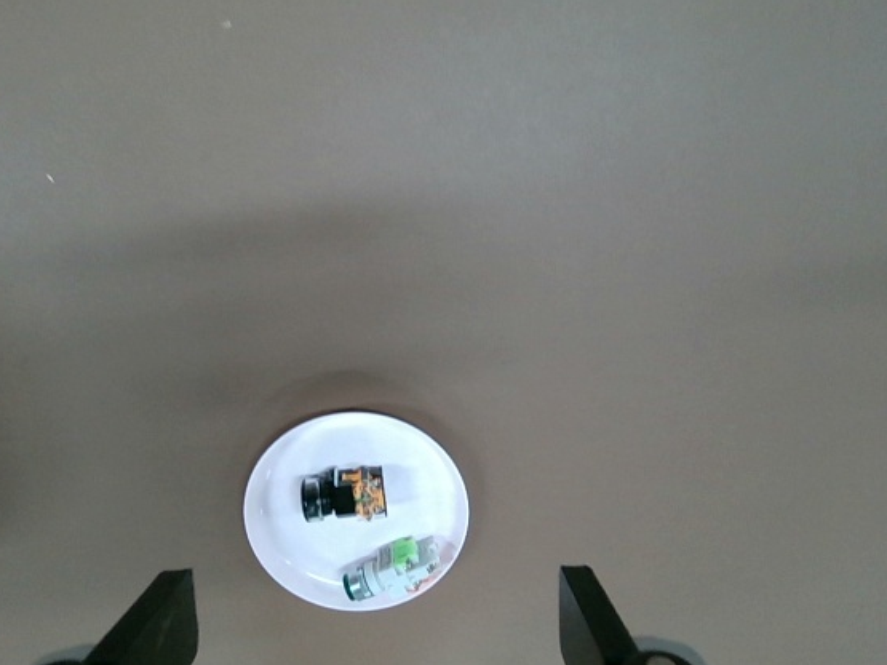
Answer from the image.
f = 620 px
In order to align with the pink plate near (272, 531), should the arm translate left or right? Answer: left
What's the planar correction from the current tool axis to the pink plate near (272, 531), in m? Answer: 0.108 m left, 0.130 m down
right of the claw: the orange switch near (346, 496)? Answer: no
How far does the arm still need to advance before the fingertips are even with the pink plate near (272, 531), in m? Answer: 0.345 m
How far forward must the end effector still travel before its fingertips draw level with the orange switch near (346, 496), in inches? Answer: 12.4 in
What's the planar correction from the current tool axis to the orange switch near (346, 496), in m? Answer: 0.042 m left, 0.089 m down
